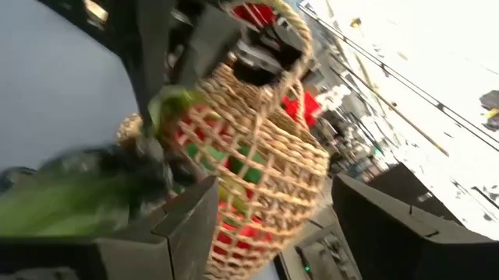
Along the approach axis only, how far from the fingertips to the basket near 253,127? 0.168 metres.
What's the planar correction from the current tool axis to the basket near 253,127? 0.007 metres left, 0.027 metres down.
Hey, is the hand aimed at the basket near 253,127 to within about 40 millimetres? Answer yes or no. Yes.
